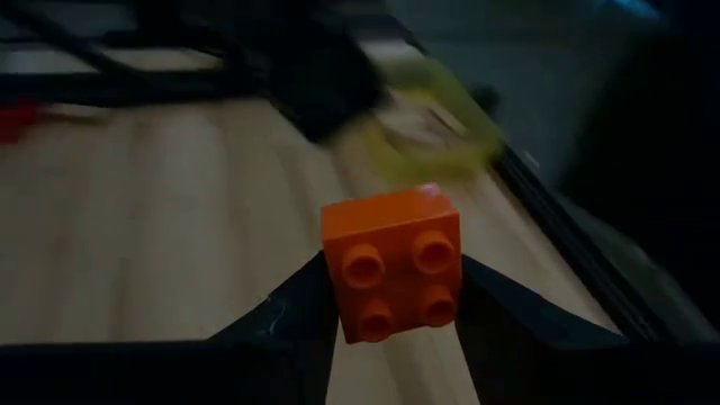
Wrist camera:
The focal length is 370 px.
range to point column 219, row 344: 3.6 centimetres
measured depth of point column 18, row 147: 47.9 centimetres
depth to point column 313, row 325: 7.1 centimetres
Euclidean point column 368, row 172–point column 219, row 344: 50.9 centimetres
